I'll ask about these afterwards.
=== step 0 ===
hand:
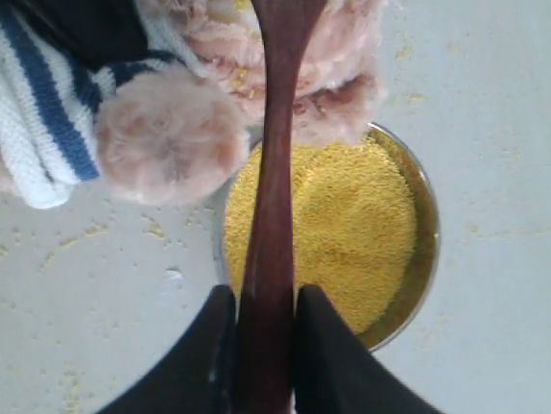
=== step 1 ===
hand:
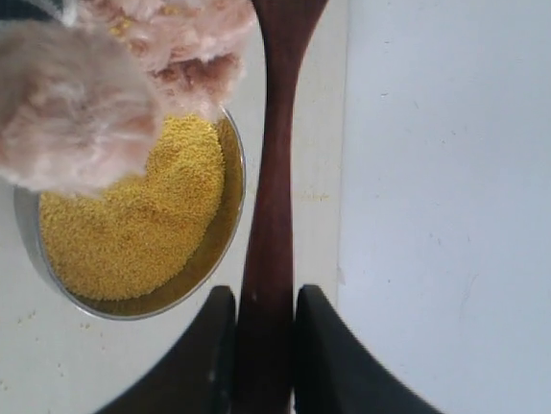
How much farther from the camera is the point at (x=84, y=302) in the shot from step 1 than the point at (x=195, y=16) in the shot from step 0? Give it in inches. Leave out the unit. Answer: 3.0
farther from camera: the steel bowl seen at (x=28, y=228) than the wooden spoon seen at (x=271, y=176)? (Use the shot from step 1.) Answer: Yes.
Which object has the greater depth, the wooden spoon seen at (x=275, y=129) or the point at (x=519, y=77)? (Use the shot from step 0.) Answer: point at (x=519, y=77)
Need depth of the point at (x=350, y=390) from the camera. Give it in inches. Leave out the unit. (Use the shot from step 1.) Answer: 2.9
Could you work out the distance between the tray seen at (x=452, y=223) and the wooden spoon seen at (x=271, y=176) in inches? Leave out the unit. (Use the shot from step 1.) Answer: 16.3
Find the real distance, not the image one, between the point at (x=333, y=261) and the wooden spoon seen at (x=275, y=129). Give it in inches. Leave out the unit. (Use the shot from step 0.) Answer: 7.8
